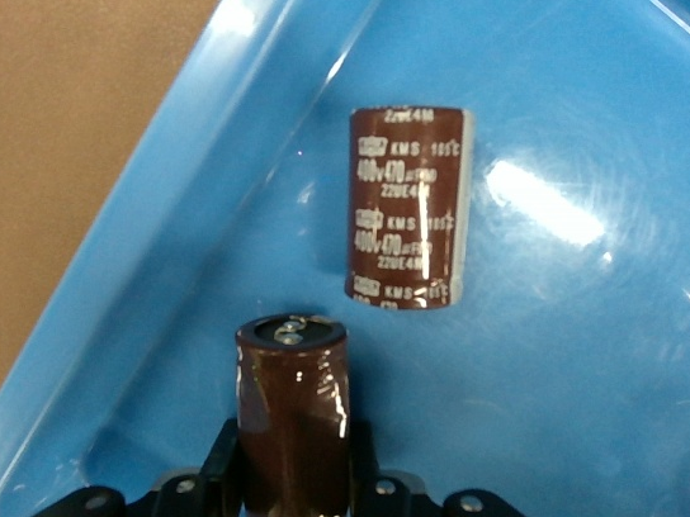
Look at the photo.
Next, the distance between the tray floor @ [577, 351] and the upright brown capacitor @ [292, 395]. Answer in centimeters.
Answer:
About 8.8 cm
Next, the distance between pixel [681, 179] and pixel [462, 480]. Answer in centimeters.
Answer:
About 11.0 cm
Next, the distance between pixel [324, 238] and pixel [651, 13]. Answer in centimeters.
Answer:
About 10.2 cm
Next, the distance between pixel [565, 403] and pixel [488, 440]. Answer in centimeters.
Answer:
About 2.6 cm
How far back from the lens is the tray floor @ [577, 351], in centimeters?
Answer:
About 14.8 cm
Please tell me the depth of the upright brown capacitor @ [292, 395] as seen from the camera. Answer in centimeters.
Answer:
About 11.9 cm
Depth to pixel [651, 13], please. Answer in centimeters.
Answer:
About 13.0 cm
